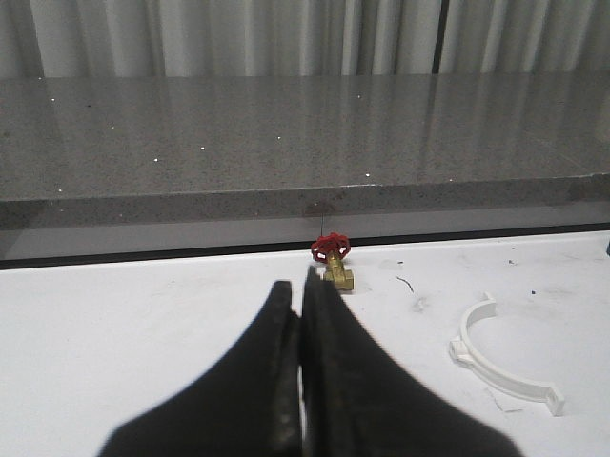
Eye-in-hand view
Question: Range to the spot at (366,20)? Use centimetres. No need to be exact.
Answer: Around 114 centimetres.

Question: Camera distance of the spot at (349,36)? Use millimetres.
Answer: Around 1127 millimetres.

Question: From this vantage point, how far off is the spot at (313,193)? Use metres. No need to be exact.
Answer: Around 0.60 metres.

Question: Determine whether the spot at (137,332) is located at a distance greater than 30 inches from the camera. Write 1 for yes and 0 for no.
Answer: 0

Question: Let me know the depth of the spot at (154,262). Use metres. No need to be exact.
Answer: Around 0.61 metres.

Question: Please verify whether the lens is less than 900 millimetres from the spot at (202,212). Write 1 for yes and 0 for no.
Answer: 1

